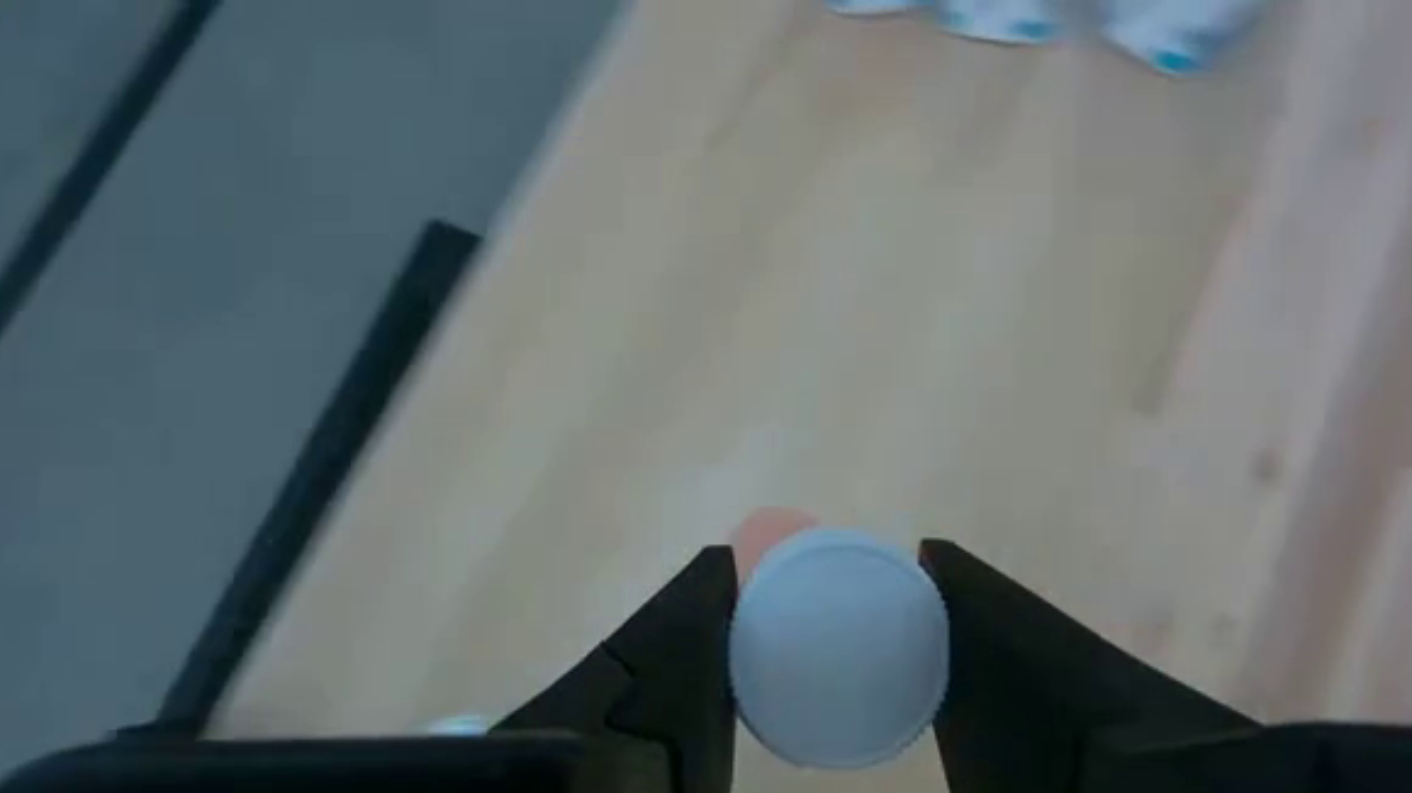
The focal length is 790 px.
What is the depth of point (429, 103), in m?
1.25
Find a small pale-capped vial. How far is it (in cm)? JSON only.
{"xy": [838, 650], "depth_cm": 9.1}
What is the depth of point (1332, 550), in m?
0.34
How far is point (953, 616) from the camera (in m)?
0.09
